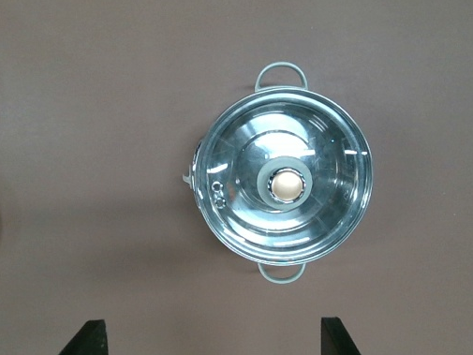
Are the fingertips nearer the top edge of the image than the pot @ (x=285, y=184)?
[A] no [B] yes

A

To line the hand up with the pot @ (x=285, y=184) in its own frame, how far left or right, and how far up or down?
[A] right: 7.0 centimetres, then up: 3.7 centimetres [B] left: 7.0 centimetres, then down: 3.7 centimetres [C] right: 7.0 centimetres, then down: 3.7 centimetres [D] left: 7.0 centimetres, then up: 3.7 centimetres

A

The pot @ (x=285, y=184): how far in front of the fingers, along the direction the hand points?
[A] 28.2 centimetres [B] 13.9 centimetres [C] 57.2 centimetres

A

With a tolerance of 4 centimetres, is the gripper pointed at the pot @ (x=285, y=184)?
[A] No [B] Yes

A

